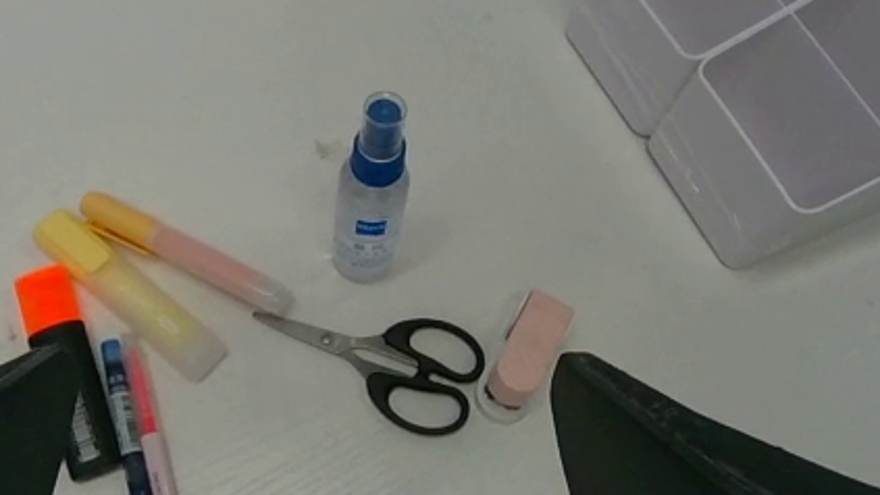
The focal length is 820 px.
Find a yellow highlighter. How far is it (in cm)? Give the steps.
Pixel: (63, 236)
Edge pixels: (46, 219), (212, 367)
Size in pixels = √((212 - 46)² + (367 - 219)²) = 222 px
True size ≈ 11.3 cm
Depth = focal length · true size / size in pixels = 820 · 11.3 / 222 = 41.7 cm
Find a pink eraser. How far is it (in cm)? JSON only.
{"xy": [533, 344], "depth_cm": 37.6}
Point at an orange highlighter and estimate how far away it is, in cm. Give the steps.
Pixel: (113, 219)
Edge pixels: (81, 202), (289, 306)
Size in pixels = √((289 - 81)² + (306 - 202)²) = 233 px
True size ≈ 12.0 cm
Depth = focal length · true size / size in pixels = 820 · 12.0 / 233 = 42.2 cm
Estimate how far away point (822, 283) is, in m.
0.437
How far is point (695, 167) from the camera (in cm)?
43.1
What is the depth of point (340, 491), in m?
0.377
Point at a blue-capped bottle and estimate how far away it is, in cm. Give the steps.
Pixel: (373, 184)
Edge pixels: (339, 182), (407, 191)
Size in pixels = √((407 - 339)² + (191 - 182)²) = 69 px
True size ≈ 3.0 cm
Depth = focal length · true size / size in pixels = 820 · 3.0 / 69 = 35.7 cm
